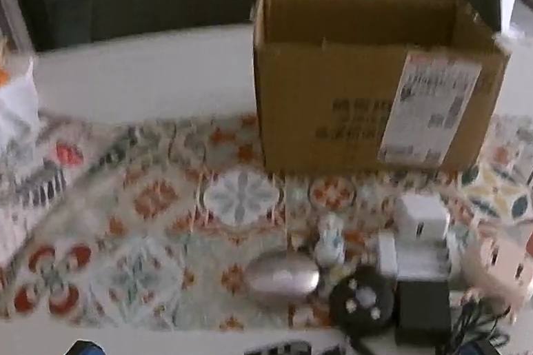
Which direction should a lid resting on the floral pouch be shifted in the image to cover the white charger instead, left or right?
right
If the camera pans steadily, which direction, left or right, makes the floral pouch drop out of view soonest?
right
